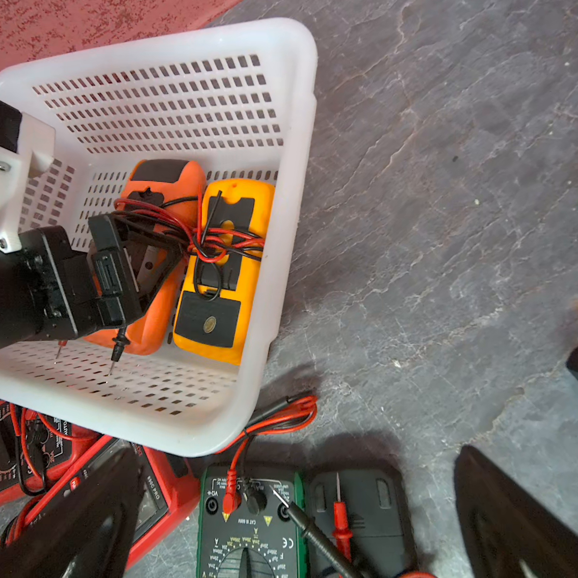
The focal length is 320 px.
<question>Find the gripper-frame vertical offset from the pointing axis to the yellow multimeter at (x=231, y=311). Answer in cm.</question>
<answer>The gripper should go 3.9 centimeters down.</answer>
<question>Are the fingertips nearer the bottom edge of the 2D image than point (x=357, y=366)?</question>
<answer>Yes.</answer>
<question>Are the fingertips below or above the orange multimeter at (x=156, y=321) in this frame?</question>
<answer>In the frame, the fingertips are below the orange multimeter at (x=156, y=321).</answer>
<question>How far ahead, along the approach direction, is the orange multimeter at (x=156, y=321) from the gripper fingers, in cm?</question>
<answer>15.7 centimeters.</answer>
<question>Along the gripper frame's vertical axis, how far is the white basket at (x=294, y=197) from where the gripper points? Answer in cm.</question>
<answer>The gripper should go 4.7 centimeters up.</answer>
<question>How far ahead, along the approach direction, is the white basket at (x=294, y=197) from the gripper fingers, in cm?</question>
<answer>12.0 centimeters.</answer>
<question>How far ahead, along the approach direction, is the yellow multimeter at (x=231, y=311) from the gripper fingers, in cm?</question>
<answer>14.8 centimeters.</answer>
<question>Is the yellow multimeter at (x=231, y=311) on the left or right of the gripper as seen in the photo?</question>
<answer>left</answer>
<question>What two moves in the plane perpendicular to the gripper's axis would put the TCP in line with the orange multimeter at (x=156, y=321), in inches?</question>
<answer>Go 4.4 inches left and 2.1 inches down.</answer>
